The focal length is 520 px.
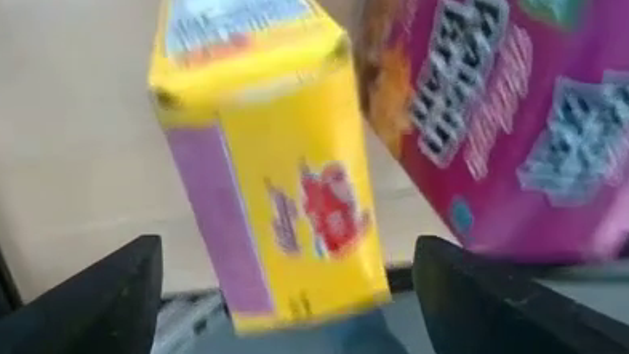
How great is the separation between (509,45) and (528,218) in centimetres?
4.2

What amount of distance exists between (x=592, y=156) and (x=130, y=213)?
203mm

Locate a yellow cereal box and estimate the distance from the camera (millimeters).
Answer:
[269, 152], 109 millimeters

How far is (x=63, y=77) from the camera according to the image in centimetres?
21.2

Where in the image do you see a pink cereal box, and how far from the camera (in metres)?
(533, 87), 0.121 metres

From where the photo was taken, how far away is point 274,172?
0.366ft

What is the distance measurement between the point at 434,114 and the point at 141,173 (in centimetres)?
14.7

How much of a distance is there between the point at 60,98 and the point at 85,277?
16.6cm

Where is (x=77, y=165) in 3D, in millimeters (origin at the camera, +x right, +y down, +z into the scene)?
(-113, -5, 235)

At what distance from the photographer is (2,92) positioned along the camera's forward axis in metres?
0.209

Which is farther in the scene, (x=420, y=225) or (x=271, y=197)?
(x=420, y=225)

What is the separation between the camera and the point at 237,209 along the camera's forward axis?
0.379ft

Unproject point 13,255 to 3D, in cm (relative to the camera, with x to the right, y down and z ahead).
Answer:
(-15.7, 4.1, 25.3)

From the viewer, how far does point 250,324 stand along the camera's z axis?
13.5 cm

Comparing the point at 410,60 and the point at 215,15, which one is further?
the point at 410,60

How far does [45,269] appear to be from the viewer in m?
0.262

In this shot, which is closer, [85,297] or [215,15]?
[85,297]

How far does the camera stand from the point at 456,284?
0.093 m

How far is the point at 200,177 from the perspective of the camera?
110 millimetres
